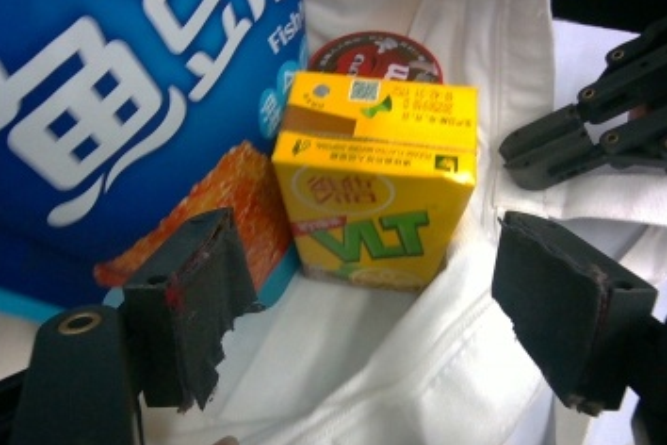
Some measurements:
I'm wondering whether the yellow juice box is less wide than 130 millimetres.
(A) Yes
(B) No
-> (A) Yes
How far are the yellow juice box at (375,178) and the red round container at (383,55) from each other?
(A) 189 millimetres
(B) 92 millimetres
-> (B) 92 millimetres
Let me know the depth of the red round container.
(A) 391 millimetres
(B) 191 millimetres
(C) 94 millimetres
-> (B) 191 millimetres
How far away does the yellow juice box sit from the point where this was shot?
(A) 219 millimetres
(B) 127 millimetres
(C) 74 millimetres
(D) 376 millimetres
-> (B) 127 millimetres
